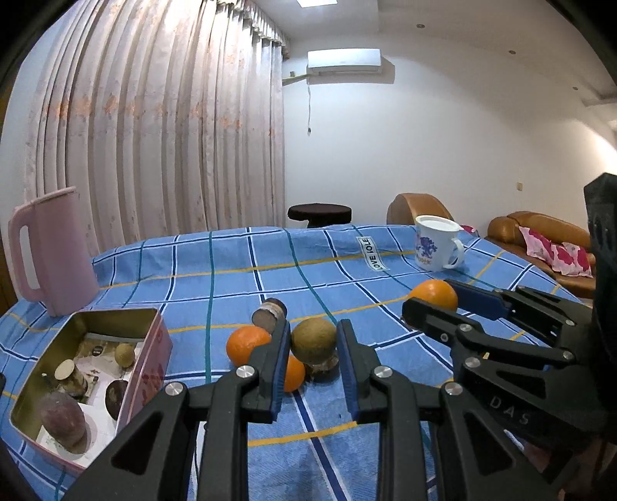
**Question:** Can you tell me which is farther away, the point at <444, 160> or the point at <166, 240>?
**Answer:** the point at <444, 160>

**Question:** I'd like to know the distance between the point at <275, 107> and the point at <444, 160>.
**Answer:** 1.89 m

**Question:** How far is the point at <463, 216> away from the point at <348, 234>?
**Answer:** 2.47 m

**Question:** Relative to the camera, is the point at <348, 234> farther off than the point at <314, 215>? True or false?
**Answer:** false

